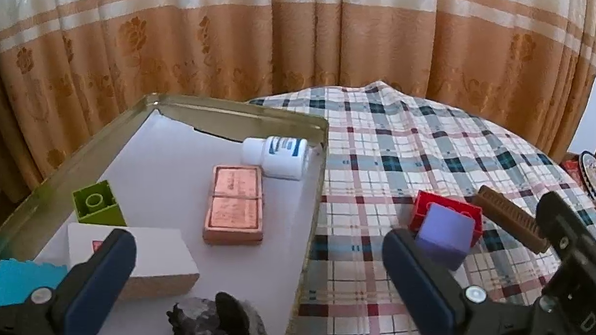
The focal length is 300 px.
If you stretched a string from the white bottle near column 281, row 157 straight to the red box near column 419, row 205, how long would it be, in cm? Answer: My estimate is 12.4 centimeters.
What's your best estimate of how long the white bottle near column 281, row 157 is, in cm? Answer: Around 5.8 centimeters, longest side.
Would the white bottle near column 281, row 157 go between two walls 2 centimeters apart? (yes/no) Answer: no
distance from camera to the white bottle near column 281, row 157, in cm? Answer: I'd estimate 25.0 centimeters.
